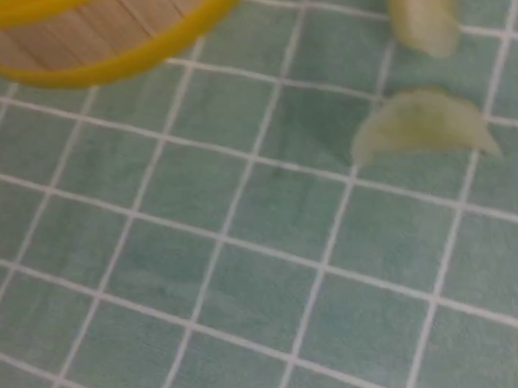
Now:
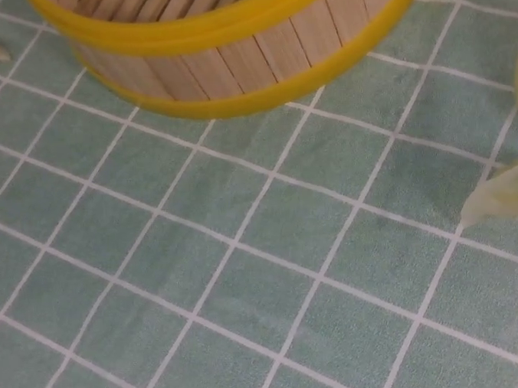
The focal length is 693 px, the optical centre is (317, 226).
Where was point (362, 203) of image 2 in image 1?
[256, 156]
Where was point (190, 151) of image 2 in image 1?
[75, 122]
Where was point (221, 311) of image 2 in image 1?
[127, 285]
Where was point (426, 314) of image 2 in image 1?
[330, 262]
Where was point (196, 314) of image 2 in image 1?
[102, 292]
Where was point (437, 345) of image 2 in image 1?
[344, 291]
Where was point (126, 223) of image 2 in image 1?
[19, 207]
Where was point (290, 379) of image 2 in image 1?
[203, 345]
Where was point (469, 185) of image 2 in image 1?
[359, 124]
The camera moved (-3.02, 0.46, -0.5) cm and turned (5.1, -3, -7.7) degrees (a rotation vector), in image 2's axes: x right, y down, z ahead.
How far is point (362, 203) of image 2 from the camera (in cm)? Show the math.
Match in image 1: (256, 156)
Lens distortion: small
Without the rotation = (256, 156) rotated by (-5.1, 3, 7.7) degrees = (298, 213)
Disparity in x = 298 - 362 = -64 px
Pixels from centre = 298 - 317 = -19 px
Depth = (focal length * move right - pixels from centre * move ahead) / disparity = (693 * (-3.02) - (-19) * (-0.5)) / (-64) = (-2092.86 - 9.5) / (-64) = -2102.36 / (-64) = 32.8 cm
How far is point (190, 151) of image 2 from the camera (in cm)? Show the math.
Match in image 1: (75, 122)
Lens distortion: small
Without the rotation = (75, 122) rotated by (-5.1, 3, 7.7) degrees = (129, 157)
Disparity in x = 129 - 190 = -61 px
Pixels from centre = 129 - 317 = -188 px
Depth = (focal length * move right - pixels from centre * move ahead) / disparity = (693 * (-3.02) - (-188) * (-0.5)) / (-61) = (-2092.86 - 94) / (-61) = -2186.86 / (-61) = 35.9 cm
